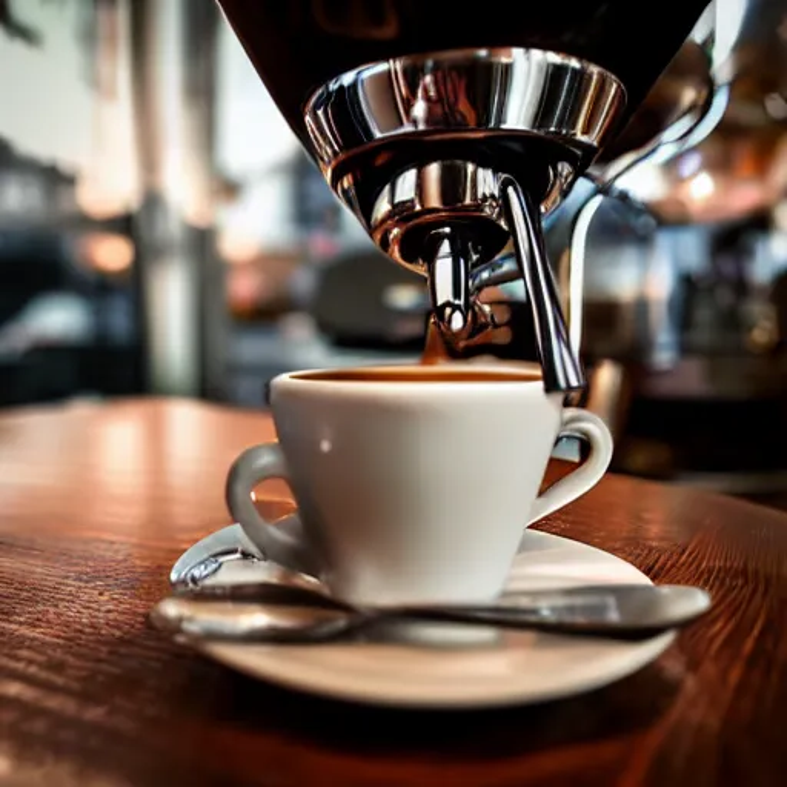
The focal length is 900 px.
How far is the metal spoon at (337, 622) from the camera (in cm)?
24.7
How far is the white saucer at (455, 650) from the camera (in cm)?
22.6
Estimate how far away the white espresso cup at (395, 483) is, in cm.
27.2
